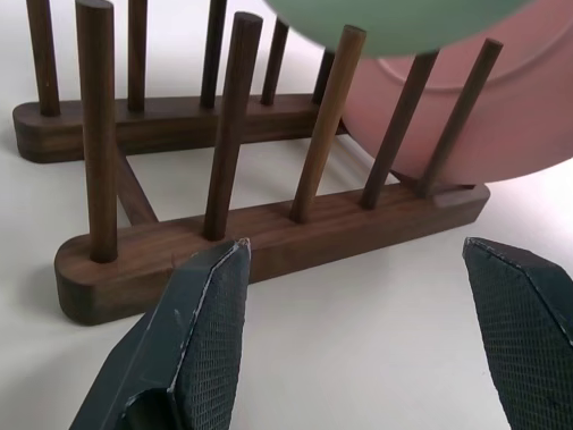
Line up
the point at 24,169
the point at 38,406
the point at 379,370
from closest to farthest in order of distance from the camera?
1. the point at 38,406
2. the point at 379,370
3. the point at 24,169

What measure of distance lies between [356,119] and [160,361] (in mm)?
211

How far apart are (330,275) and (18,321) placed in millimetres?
112

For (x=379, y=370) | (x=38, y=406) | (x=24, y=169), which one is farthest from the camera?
(x=24, y=169)

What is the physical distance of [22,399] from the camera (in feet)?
0.41

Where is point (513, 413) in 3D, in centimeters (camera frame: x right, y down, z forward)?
(4.1, 3.6, 7.9)

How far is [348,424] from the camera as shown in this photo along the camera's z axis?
0.14 meters

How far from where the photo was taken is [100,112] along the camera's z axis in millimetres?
119

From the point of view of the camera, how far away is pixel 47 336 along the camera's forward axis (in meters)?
0.14

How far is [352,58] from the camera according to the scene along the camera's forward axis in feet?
0.47

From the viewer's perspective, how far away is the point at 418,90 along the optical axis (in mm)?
169

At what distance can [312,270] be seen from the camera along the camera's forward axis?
0.19 meters

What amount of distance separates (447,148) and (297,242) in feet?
0.28

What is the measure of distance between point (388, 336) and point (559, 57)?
141 millimetres

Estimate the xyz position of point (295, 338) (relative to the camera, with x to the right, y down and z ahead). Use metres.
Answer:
(0.003, 0.045, 0.161)

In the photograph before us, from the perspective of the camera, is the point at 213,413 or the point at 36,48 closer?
the point at 213,413

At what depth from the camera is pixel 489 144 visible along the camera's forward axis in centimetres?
20.5

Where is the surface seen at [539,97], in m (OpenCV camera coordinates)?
(0.112, -0.053, 0.191)

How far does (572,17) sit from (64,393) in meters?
0.24

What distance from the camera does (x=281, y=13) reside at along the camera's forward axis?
0.18 m

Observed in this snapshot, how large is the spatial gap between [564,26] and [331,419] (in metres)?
0.19

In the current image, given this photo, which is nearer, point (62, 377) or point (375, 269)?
point (62, 377)

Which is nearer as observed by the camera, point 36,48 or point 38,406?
point 38,406
